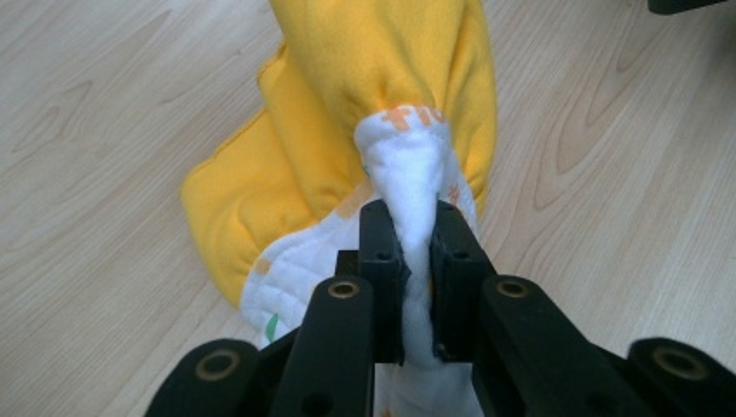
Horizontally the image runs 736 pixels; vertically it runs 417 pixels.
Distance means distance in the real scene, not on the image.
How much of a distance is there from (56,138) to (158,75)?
7.1 centimetres

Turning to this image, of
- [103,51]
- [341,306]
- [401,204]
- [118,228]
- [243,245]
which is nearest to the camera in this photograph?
[341,306]

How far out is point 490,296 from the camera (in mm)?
70

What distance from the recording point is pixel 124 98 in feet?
0.768

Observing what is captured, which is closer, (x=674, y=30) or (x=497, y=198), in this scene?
(x=497, y=198)

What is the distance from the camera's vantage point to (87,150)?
22.3 cm

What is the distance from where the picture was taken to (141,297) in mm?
195

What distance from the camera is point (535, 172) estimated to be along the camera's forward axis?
21.9 centimetres

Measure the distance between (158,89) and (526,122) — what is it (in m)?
0.231

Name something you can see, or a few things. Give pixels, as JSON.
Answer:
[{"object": "yellow cloth", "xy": [348, 131]}]

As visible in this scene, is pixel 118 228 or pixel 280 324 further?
pixel 118 228

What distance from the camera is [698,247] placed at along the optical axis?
0.206 meters

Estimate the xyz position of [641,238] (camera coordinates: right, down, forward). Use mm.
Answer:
(153, 17, 207)

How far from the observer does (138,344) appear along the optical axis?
0.188 meters

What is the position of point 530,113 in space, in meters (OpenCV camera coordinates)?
(0.101, -0.058, 0.231)

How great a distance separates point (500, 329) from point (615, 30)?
0.277m

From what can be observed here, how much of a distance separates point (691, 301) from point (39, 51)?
0.419 meters

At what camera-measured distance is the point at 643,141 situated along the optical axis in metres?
0.226
